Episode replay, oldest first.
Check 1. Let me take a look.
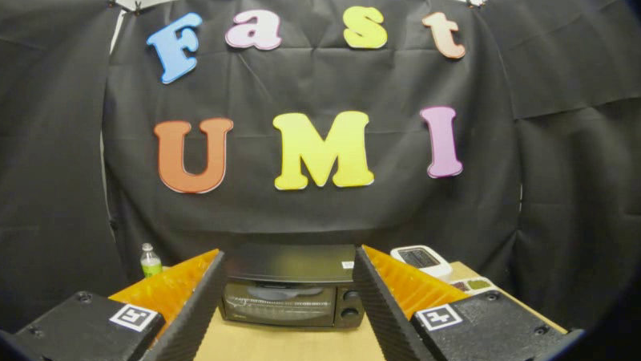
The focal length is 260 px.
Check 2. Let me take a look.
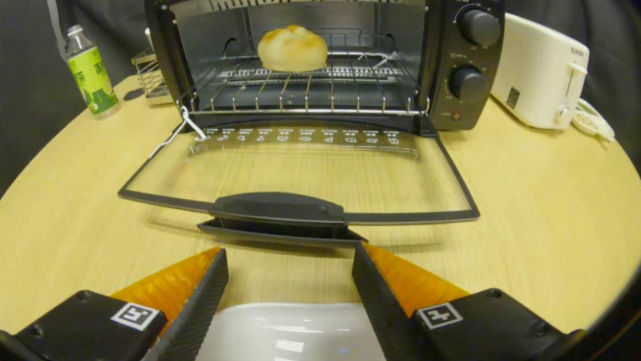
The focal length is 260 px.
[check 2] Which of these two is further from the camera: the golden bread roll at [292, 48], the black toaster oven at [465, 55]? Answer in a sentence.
Measured from the camera, the farther of the golden bread roll at [292, 48] and the black toaster oven at [465, 55] is the golden bread roll.
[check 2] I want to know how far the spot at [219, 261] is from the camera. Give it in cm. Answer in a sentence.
The range from the camera to the spot at [219, 261] is 13 centimeters.
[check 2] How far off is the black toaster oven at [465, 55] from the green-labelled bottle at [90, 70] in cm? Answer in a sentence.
Taking depth into account, the green-labelled bottle at [90, 70] and the black toaster oven at [465, 55] are 52 centimeters apart.
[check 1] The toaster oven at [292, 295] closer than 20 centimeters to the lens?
No
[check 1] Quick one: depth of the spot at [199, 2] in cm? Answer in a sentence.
From where the picture was taken, the spot at [199, 2] is about 87 centimeters away.
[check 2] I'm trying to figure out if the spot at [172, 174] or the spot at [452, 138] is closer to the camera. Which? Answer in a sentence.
Of the spot at [172, 174] and the spot at [452, 138], nearest the camera position is the spot at [172, 174].
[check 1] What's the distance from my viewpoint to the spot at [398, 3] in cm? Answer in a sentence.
The estimated depth of the spot at [398, 3] from the camera is 94 centimeters.
